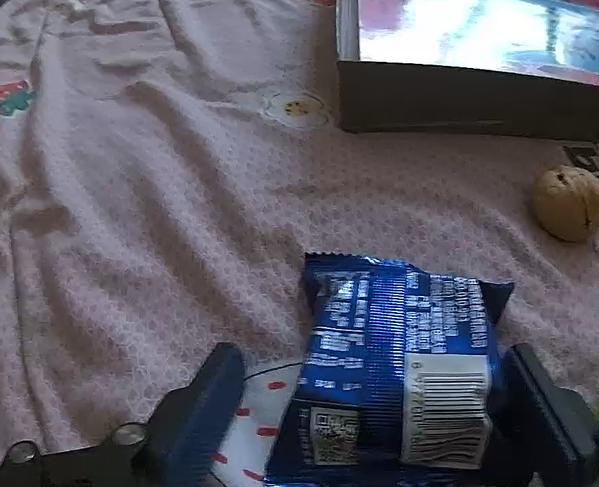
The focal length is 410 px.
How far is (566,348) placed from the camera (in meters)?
0.11

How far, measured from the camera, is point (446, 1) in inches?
9.71

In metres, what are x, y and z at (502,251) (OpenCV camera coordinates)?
(0.074, 0.003, 0.140)

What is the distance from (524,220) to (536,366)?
81mm

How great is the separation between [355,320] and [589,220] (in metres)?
0.10

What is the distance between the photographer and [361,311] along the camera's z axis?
0.11 metres

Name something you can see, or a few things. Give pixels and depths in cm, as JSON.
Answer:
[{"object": "walnut", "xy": [570, 203], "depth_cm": 13.5}, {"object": "blue snack packet", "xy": [394, 370], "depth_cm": 9.9}, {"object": "pink printed bedsheet", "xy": [128, 195], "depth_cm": 16.4}]

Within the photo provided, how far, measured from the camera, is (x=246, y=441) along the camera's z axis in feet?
0.35

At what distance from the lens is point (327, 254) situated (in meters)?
0.14

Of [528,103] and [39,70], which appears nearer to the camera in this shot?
[528,103]

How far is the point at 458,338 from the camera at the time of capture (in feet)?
0.34

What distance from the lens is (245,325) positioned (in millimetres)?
130

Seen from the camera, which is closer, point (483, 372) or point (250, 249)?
point (483, 372)

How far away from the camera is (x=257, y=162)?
6.78 inches

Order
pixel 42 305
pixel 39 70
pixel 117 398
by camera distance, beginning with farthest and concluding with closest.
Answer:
pixel 39 70, pixel 42 305, pixel 117 398

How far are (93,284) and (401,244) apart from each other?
0.373 ft

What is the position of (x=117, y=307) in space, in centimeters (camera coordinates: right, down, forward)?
(-6.4, 2.2, 13.4)

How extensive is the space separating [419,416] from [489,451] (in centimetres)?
2.1
